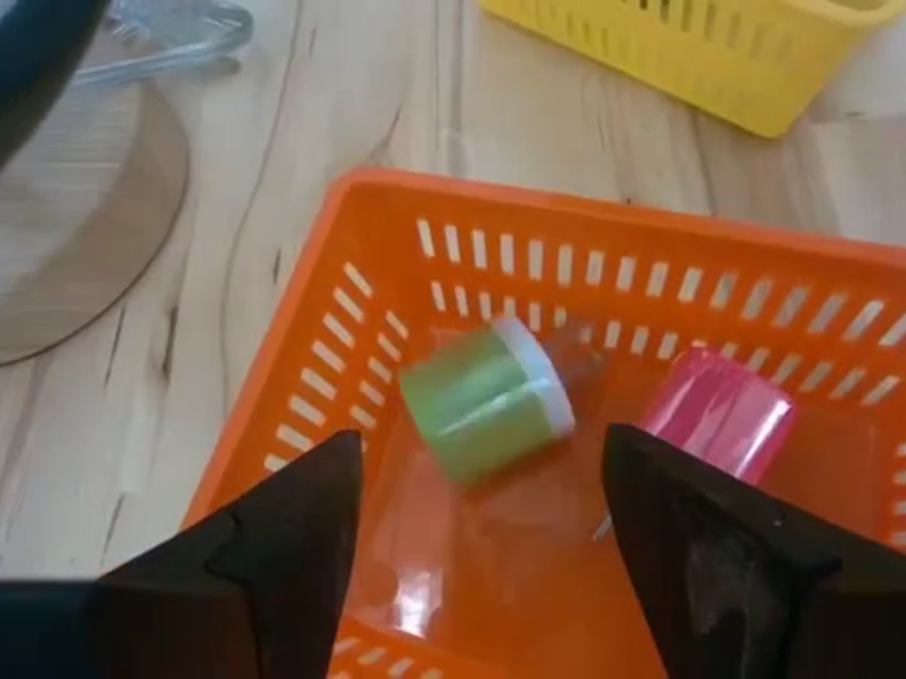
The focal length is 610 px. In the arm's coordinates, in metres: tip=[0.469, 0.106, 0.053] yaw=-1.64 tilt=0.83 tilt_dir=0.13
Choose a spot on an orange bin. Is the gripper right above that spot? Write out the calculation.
Orange bin: at (886, 329)
Going straight down, the gripper lands at: (522, 513)
Offset right in the picture ≈ 0.081 m
Offset up in the picture ≈ 0.028 m
Picture right, in the arm's axes = (cos(yaw), sin(yaw)) = (cos(-1.64), sin(-1.64)) = (-0.069, -0.998)
Picture up, in the arm's axes = (-sin(yaw), cos(yaw)) = (0.998, -0.069)
Move = offset right × picture right + offset up × picture up = 0.081 × (-0.069, -0.998) + 0.028 × (0.998, -0.069) = (0.022, -0.083) m
New position = tip + move = (0.469, 0.106) + (0.022, -0.083) = (0.491, 0.023) m
Length of the move = √(0.022² + (-0.083)²) = 0.086 m
Lined up (within 0.02 m)? 0.086 ≥ 0.02, so no
